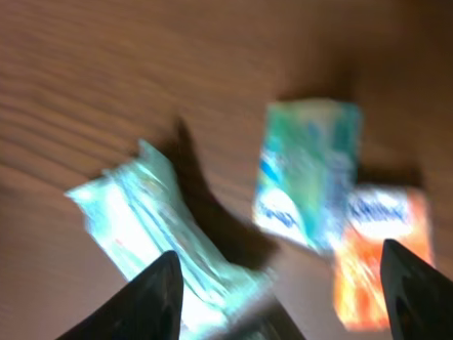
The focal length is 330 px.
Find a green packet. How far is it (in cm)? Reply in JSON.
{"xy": [139, 223], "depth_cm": 18.8}
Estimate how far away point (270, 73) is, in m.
0.219
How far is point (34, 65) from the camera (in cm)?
23.2
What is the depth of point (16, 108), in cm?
23.2
